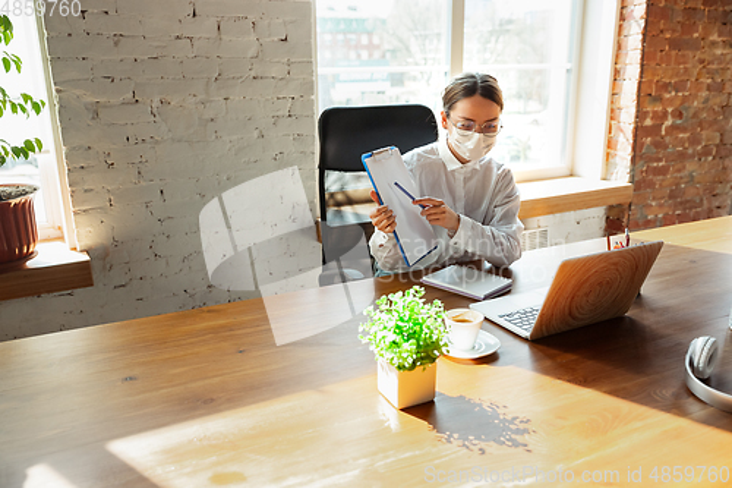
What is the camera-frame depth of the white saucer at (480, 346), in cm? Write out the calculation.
Opposite edges: (450, 356), (496, 337)
Real span across the line of sight ≈ 9.4 cm
Span in pixels = √((496 − 450)² + (356 − 337)²) = 50 px
Focal length ≈ 570 px
Depth = focal length × real span / span in pixels = 570 × 9.4 / 50 = 107.2 cm
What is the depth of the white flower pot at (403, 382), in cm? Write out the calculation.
Opposite edges: (377, 384), (436, 384)
Real span across the line of sight ≈ 9.2 cm
Span in pixels = 436 − 377 = 59 px
Depth = focal length × real span / span in pixels = 570 × 9.2 / 59 = 88.9 cm
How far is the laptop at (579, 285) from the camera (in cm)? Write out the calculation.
Opposite edges: (469, 307), (658, 256)
Real span across the line of sight ≈ 38.8 cm
Span in pixels = √((658 − 469)² + (307 − 256)²) = 196 px
Depth = focal length × real span / span in pixels = 570 × 38.8 / 196 = 112.8 cm
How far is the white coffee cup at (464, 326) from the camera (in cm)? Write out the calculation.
Opposite edges: (464, 308), (464, 350)
Real span across the line of sight ≈ 7.8 cm
Span in pixels = 350 − 308 = 42 px
Depth = focal length × real span / span in pixels = 570 × 7.8 / 42 = 105.9 cm
